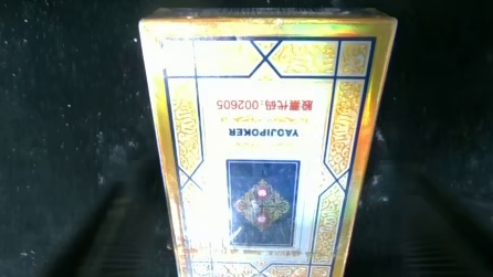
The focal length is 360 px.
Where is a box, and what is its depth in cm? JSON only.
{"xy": [266, 75], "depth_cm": 8.8}
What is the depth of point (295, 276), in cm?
12.8
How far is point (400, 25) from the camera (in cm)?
9.6
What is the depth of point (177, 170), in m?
0.106
